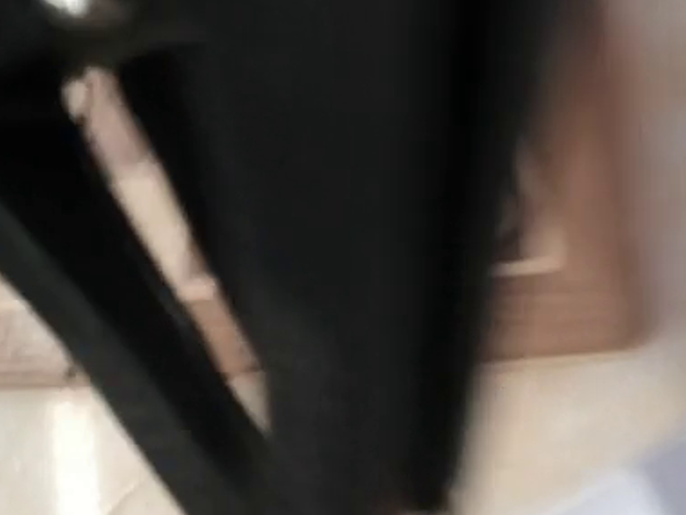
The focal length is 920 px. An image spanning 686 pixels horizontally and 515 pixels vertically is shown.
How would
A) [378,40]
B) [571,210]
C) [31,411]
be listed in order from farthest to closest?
[31,411]
[571,210]
[378,40]

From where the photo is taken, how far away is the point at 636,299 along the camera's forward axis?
0.697 ft

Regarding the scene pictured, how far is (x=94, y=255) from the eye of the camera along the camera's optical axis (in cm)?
8.8

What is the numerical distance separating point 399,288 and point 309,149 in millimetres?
13

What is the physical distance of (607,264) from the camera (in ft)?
0.705

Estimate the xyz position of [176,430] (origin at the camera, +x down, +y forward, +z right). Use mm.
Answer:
(17, 86, -16)

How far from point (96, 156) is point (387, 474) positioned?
4.6 cm

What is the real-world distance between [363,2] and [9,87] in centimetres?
4.1

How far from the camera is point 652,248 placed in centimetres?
23.8

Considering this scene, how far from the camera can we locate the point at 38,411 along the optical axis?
0.841 ft

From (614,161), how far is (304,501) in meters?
0.162

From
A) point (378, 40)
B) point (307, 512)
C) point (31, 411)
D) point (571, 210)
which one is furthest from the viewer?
point (31, 411)

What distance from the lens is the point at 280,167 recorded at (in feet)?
0.215

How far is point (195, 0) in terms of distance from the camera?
6.2 cm

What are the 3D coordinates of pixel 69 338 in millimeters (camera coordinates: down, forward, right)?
(8, 86, -26)

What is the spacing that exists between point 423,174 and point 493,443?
179 millimetres

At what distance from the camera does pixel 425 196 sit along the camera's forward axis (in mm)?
69

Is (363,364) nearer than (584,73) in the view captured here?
Yes

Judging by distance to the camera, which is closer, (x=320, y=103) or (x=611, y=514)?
(x=320, y=103)

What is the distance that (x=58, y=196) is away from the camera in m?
0.087

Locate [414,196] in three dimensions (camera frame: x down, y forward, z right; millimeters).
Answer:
(-5, 68, 5)

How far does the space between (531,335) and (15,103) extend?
6.06 inches

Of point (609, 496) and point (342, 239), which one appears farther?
point (609, 496)
